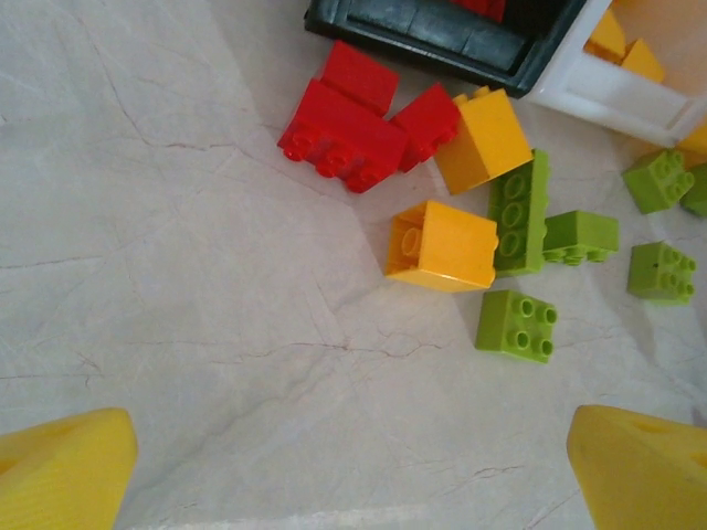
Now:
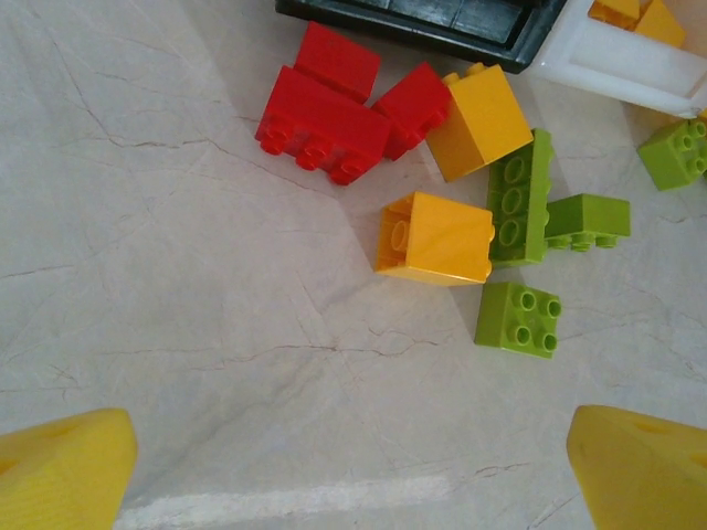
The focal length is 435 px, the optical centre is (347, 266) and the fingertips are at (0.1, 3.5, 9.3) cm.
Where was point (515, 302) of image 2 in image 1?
[515, 308]
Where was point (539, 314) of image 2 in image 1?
[537, 320]
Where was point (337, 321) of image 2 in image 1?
[349, 322]
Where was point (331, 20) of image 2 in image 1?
[355, 40]
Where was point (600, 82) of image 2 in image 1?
[591, 110]
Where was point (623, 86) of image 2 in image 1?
[611, 115]
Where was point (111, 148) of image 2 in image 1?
[142, 147]
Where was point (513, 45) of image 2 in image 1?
[515, 73]
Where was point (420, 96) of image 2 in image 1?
[433, 114]
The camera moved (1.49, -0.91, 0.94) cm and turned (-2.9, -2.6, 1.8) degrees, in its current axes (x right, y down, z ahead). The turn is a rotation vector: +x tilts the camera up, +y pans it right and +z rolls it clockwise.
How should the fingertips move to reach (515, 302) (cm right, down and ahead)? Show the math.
Same point in image 1: (515, 308)
Lens distortion: small
Corrected for the turn = (515, 308) rotated by (2.9, 2.6, -1.8) degrees = (538, 281)
Shift in x = 538 - 515 = 23 px
Pixels from centre = 538 - 347 = 191 px
Depth = (focal length * move right - pixels from centre * move ahead) / shift = (435 * 1.49 - 191 * 0.94) / 23 = (648.15 - 179.54) / 23 = 468.61 / 23 = 20.4 cm
Right of the camera = (x - centre x) * depth / focal length = (515 - 347) * 20.4 / 435 = 7.9 cm
Down from the camera = (y - centre y) * depth / focal length = (302 - 266) * 20.4 / 435 = 1.7 cm
From the fingertips = (right, down, depth) - fingertips = (7.9, 1.7, 20.4) - (0.1, 3.5, 9.3) = (7.8, -1.8, 11.1) cm
Would the fingertips close on that exact spot? no
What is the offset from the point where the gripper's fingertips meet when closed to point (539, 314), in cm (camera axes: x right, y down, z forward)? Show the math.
Same point in image 1: (537, 320)
Lens distortion: small
Corrected for the turn = (537, 320) rotated by (2.9, 2.6, -1.8) degrees = (561, 292)
Shift in x = 561 - 539 = 22 px
Pixels from centre = 561 - 347 = 214 px
Depth = (focal length * move right - pixels from centre * move ahead) / shift = (435 * 1.49 - 214 * 0.94) / 22 = (648.15 - 201.16) / 22 = 446.99 / 22 = 20.3 cm
Right of the camera = (x - centre x) * depth / focal length = (539 - 347) * 20.3 / 435 = 9.0 cm
Down from the camera = (y - centre y) * depth / focal length = (314 - 266) * 20.3 / 435 = 2.2 cm
From the fingertips = (right, down, depth) - fingertips = (9.0, 2.2, 20.3) - (0.1, 3.5, 9.3) = (8.9, -1.3, 11.0) cm
Would the fingertips close on that exact spot? no
